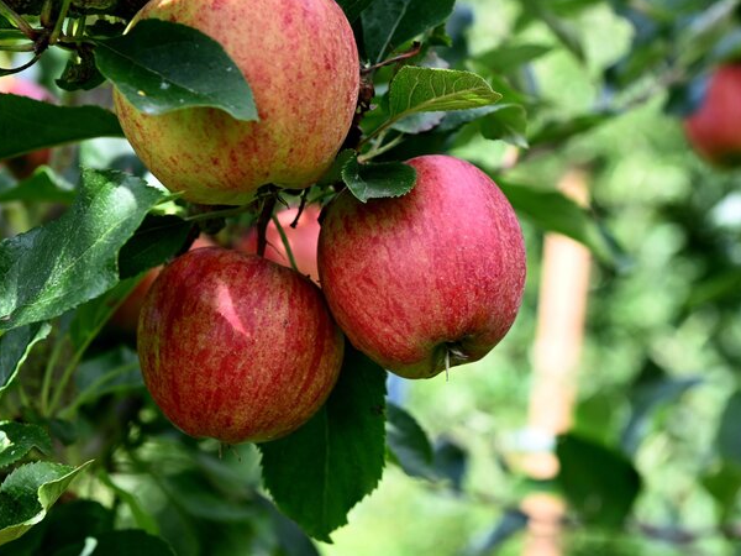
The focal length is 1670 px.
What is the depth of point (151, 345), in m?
0.55
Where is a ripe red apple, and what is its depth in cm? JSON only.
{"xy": [278, 80], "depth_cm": 50.1}
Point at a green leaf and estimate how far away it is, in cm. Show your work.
Position in the image: (331, 451)
Edge pixels: (297, 520), (376, 365)
Span in the image = sqrt((376 - 297)^2 + (520 - 365)^2) = 174 px
Actual span ≈ 6.3 cm
Depth = focal length * actual span / span in the image = 1670 * 6.3 / 174 = 60.5 cm
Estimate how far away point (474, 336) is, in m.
0.54
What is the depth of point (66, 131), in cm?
61.3
